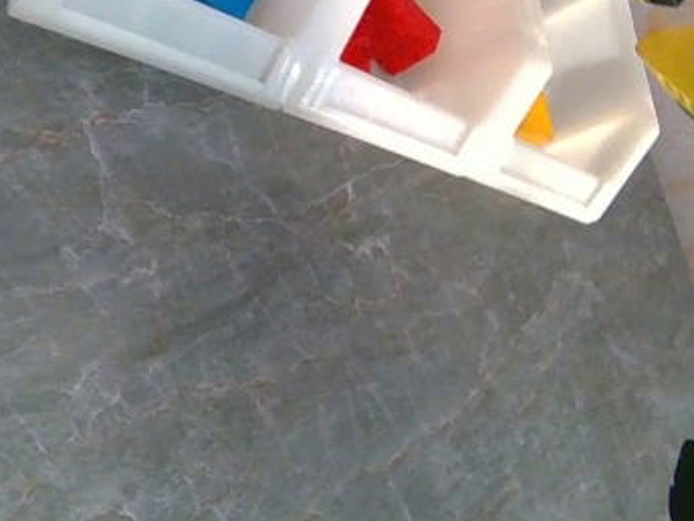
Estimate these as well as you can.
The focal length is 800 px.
the depth at point column 640, row 425? Reply in plain English.
Answer:
51.8 centimeters from the camera.
Which is the more faraway one, point column 97, row 267 or point column 463, row 1? Reply in plain English.
Answer:
Point column 463, row 1 is the more distant one.
How far is point column 9, row 344 from me, looking through this camera? Reply in plain English.
Answer:
It's roughly 25.4 centimeters from the lens.
please estimate depth for point column 448, row 388
Reply in plain English.
Answer:
That's 40.2 centimeters.
How far away from the viewer does point column 569, row 114 sit? Reply in plain English.
Answer:
Around 50.1 centimeters.
